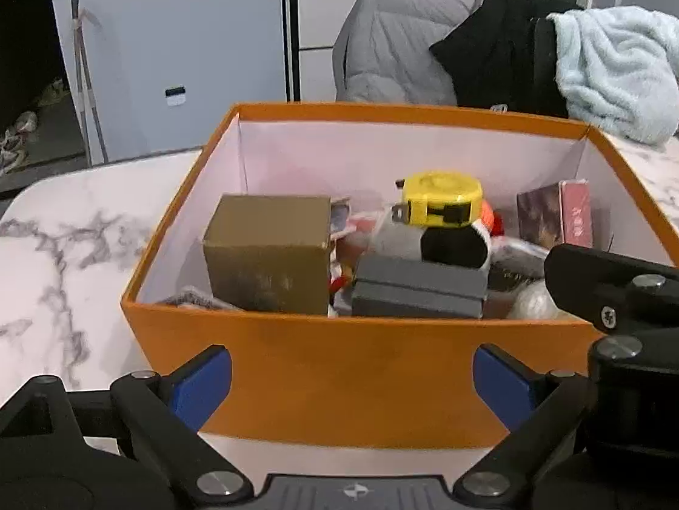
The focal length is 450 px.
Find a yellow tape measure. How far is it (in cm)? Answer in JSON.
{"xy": [447, 200], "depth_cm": 25.7}
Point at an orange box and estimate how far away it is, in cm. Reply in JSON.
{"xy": [312, 380], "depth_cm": 19.9}
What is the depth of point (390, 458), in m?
0.24
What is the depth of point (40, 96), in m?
2.57
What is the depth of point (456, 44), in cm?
79.0
